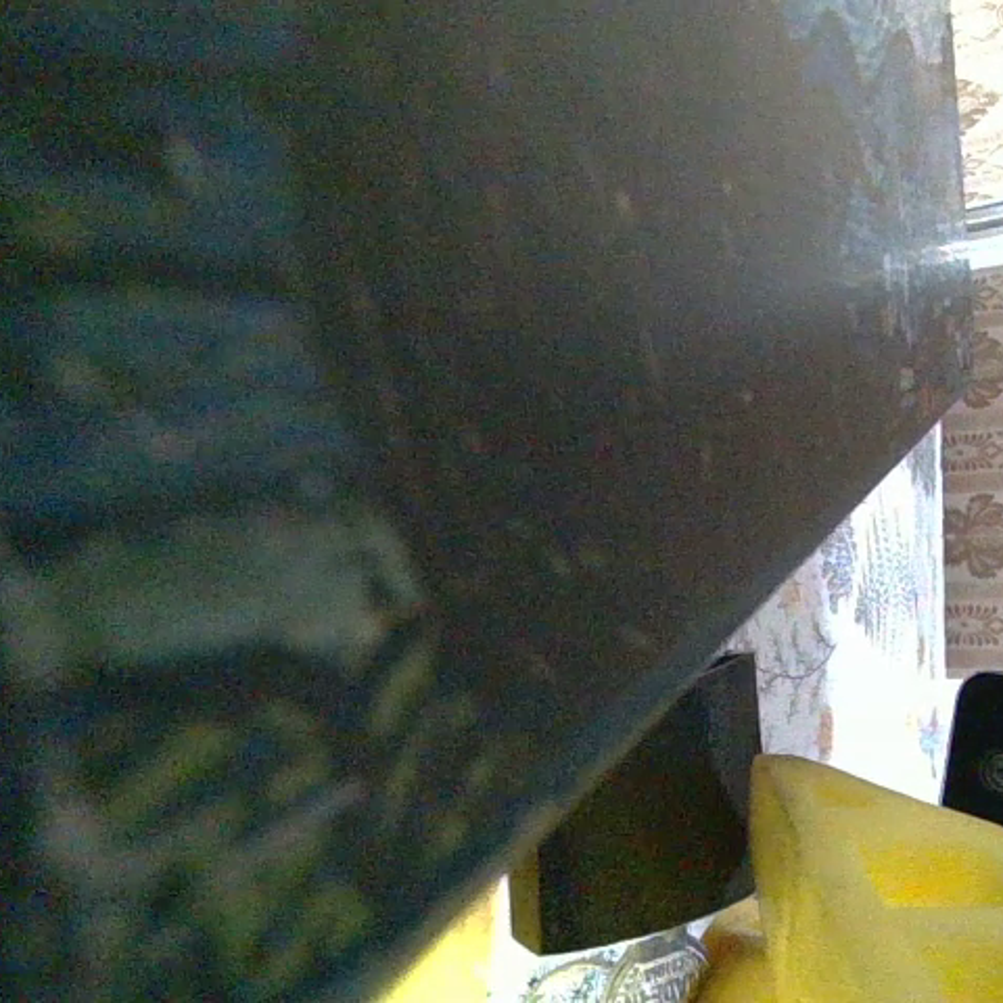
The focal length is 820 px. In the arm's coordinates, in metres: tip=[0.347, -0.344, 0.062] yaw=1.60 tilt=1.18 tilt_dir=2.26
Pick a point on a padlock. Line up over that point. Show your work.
Padlock: at (646, 836)
Going straight down, the gripper lands at: (626, 800)
Offset right in the picture ≈ -0.004 m
Offset up in the picture ≈ -0.002 m
Picture right, in the arm's axes = (cos(yaw), sin(yaw)) = (cos(1.60), sin(1.60)) = (-0.029, 1.000)
Picture up, in the arm's axes = (-sin(yaw), cos(yaw)) = (-1.000, -0.029)
Move = offset right · picture right + offset up · picture up = -0.004 · (-0.029, 1.000) + (-0.002) · (-1.000, -0.029) = (0.002, -0.004) m
Goal = tip + move = (0.347, -0.344) + (0.002, -0.004) = (0.349, -0.348) m
Length of the move = √(0.002² + (-0.004)²) = 0.004 m
Lined up to begin with (within 0.02 m)? 0.004 < 0.02, so yes
